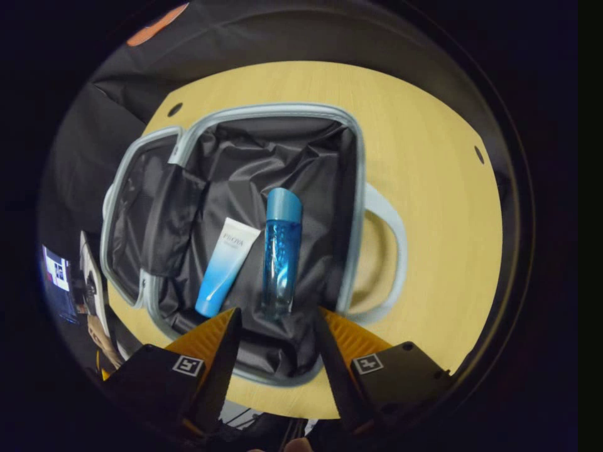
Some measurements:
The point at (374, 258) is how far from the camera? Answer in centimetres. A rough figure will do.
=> Maybe 27 cm.
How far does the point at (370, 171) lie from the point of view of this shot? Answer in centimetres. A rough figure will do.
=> Roughly 29 cm from the viewpoint.
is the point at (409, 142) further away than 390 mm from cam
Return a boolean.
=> false
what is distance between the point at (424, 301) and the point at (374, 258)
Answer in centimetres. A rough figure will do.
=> approx 11 cm
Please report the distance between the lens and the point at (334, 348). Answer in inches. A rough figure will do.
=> 4 in.
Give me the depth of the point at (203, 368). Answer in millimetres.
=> Somewhere near 56 mm.
